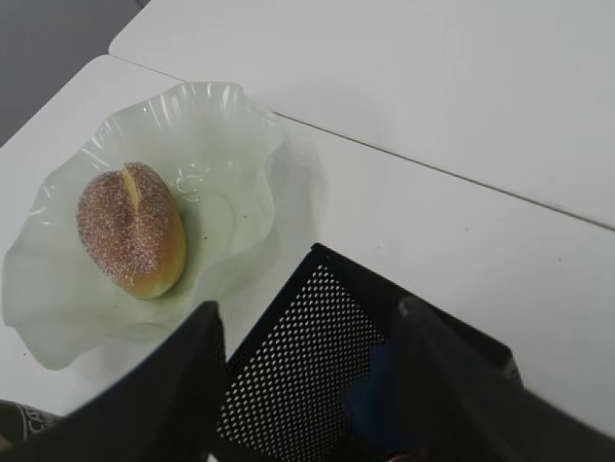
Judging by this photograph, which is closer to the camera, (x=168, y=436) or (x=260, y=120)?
(x=168, y=436)

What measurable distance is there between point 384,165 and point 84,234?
0.20m

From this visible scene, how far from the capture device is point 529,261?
0.24 metres

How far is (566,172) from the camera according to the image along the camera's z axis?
259mm

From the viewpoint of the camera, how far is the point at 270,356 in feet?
0.55

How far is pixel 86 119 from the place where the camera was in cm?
53.8

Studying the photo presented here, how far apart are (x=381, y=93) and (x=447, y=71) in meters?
0.05

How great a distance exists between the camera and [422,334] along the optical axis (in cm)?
9.7

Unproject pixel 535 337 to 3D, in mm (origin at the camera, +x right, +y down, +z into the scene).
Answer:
(105, 49, 223)

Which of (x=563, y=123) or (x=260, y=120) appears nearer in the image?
(x=563, y=123)

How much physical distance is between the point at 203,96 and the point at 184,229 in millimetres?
102

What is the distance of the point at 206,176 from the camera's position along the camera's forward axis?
15.00 inches

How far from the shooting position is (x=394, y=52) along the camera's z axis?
14.68 inches

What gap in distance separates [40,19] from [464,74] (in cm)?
89.6

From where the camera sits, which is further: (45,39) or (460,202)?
(45,39)

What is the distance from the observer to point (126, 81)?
0.55 meters

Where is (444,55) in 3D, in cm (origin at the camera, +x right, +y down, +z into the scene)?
(10.1, -12.9, 34.7)
